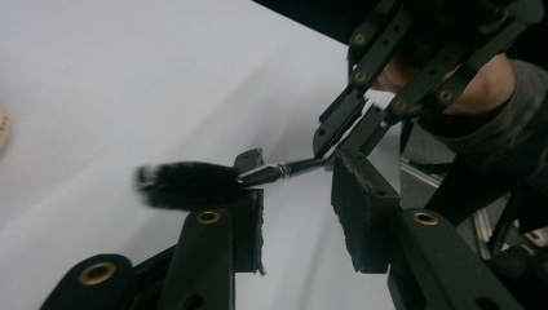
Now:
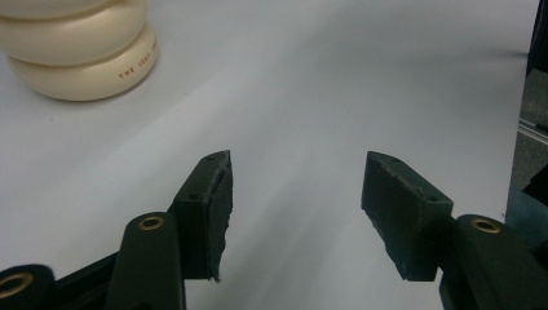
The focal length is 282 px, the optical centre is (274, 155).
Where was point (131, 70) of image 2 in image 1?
out of view
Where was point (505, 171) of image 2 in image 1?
hidden
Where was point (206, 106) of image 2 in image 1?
[78, 206]
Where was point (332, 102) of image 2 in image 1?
hidden
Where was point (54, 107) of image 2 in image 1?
out of view
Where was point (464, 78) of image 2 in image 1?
hidden
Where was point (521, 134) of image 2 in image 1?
[400, 170]
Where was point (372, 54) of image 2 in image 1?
[274, 129]
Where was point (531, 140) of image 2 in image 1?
[407, 174]
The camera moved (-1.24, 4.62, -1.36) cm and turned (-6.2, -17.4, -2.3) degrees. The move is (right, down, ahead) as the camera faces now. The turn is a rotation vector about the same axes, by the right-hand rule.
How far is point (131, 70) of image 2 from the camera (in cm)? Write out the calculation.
Match in image 1: out of view, so can't triangulate
Depth by eye ≈ 20.7 cm
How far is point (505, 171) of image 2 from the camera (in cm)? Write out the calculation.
Match in image 1: hidden, so can't triangulate
Depth by eye ≈ 21.8 cm
